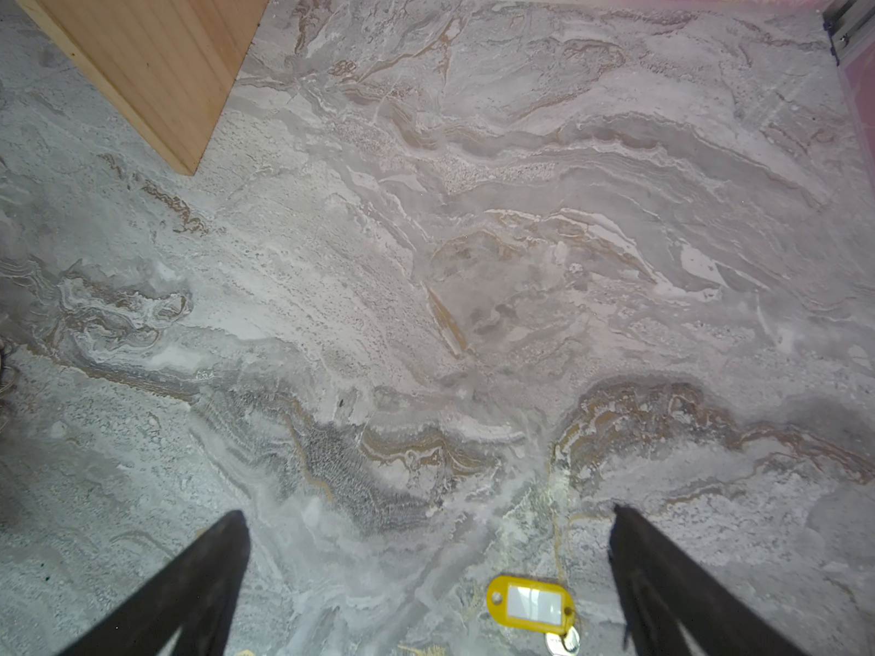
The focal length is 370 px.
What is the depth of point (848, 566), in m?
0.21
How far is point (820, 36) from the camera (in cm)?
33.4
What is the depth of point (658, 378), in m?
0.24
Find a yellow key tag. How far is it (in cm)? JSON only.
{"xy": [528, 604], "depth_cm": 20.6}
